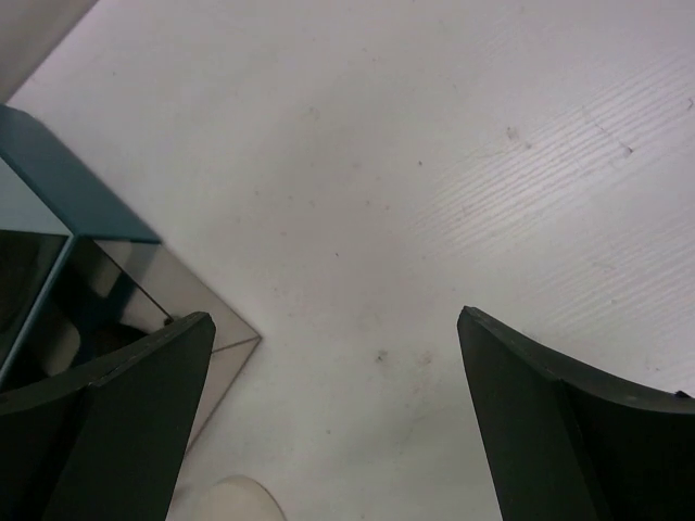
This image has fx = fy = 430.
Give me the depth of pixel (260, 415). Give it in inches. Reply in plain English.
That's 13 inches.
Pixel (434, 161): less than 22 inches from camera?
yes
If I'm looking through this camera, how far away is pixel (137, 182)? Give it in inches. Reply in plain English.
Its depth is about 15 inches.
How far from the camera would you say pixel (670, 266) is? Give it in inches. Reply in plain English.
Pixel (670, 266) sits about 9 inches away.
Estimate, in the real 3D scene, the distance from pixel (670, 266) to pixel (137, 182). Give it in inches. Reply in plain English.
Estimated: 16 inches.
